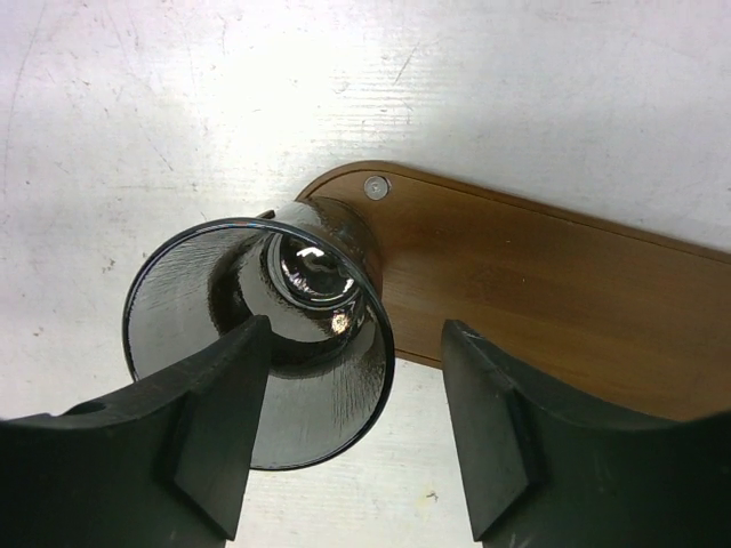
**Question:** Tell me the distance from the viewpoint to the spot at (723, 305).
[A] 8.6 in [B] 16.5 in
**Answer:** A

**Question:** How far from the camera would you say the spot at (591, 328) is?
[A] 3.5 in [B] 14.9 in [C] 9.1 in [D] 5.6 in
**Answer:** C

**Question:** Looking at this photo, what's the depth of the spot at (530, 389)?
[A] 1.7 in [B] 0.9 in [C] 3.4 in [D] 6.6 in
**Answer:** C

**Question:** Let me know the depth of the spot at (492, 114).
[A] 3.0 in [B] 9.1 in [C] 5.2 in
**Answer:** B

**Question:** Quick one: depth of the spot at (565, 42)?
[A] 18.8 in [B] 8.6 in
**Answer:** B

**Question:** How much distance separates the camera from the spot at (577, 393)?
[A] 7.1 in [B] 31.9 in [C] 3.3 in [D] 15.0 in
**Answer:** C

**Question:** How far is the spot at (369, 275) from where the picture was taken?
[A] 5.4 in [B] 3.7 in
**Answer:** A

